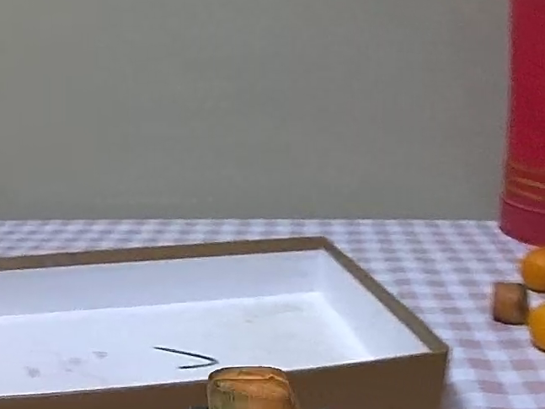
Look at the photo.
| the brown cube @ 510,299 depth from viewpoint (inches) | 16.4 |
